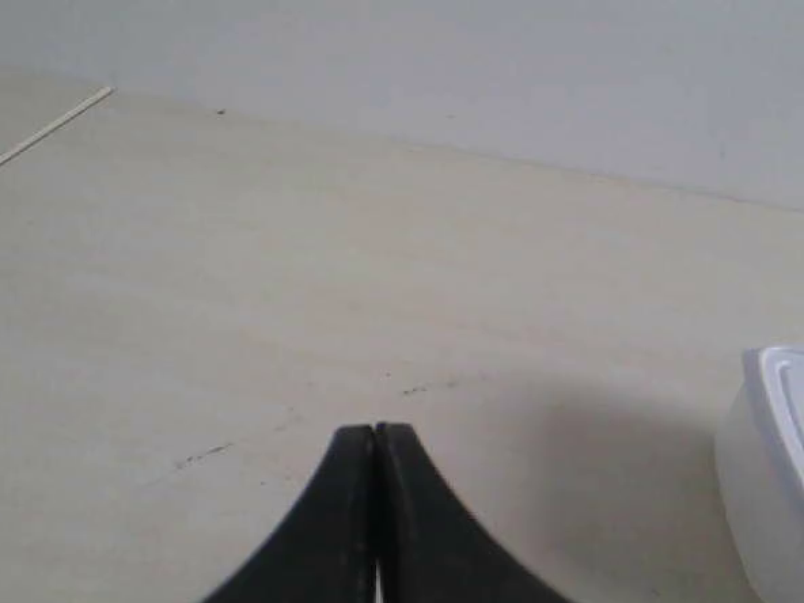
Compute the lateral displacement of the white container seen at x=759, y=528 from the center of the fingertips. Reply in plain English. Answer: Maybe 188mm right.
Please report the distance between the lens and the white container. Reply in plain English. Answer: Estimated at 325mm.
From the end effector's own viewpoint, up or down to point at the white container? Reply in plain English. Answer: Down.
